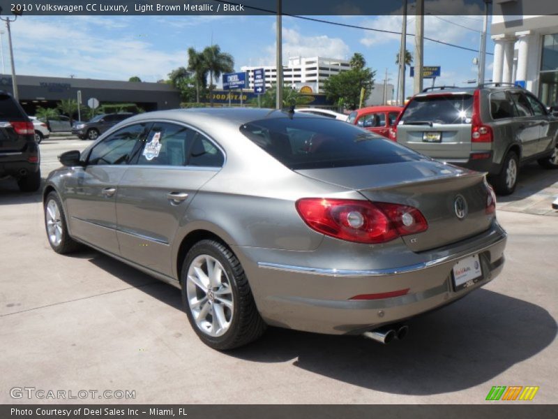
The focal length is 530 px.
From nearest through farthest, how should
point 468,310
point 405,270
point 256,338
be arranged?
point 405,270
point 256,338
point 468,310

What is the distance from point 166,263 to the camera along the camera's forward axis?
3752mm

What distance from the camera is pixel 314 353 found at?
3379 mm

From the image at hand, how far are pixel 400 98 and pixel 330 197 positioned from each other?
81.4 ft

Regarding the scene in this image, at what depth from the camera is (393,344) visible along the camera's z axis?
3500 mm

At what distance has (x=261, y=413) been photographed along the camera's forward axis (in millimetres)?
2699

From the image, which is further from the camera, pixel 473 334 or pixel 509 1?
pixel 509 1

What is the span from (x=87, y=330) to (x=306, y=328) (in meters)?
1.70

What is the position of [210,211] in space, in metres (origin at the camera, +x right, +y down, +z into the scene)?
(-0.42, 0.02, 3.25)

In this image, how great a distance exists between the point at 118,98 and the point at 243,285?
57165 millimetres

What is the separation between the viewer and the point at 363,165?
329 centimetres

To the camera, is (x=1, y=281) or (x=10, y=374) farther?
(x=1, y=281)

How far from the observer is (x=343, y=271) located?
2.72m

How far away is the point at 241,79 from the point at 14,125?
45.5 meters

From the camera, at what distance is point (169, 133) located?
13.1 feet

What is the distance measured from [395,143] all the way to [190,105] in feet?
172

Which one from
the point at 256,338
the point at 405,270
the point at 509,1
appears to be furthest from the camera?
the point at 509,1

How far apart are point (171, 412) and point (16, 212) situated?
6595mm

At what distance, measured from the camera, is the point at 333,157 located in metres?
3.39

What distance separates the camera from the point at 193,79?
195 feet

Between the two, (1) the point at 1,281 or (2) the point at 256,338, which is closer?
(2) the point at 256,338

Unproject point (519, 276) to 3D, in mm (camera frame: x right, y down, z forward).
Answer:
(2206, 610, 4816)

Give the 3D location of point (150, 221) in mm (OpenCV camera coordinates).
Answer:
(-937, 89, 3830)
